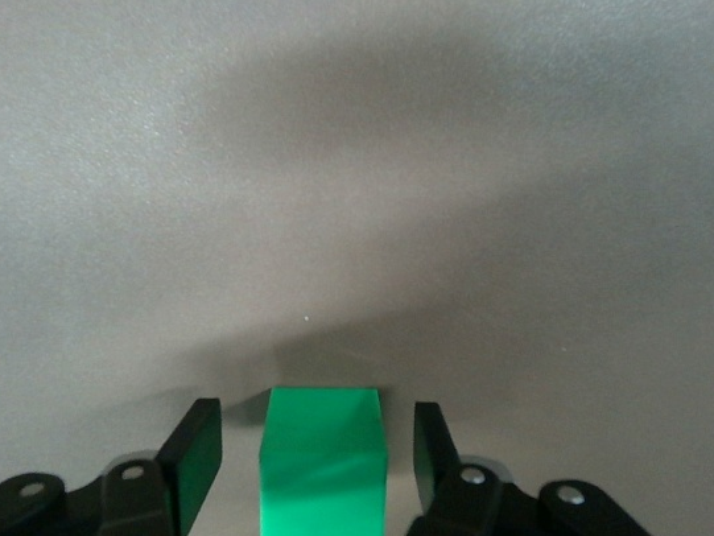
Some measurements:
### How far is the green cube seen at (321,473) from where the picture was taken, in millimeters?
Roughly 131 millimeters

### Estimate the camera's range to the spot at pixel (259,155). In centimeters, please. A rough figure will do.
Roughly 14 centimeters

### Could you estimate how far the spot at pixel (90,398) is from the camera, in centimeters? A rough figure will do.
Roughly 16 centimeters

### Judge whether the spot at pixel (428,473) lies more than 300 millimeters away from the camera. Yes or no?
No

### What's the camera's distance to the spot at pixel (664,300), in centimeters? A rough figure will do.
Roughly 15 centimeters

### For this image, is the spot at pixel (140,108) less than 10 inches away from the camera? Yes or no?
Yes

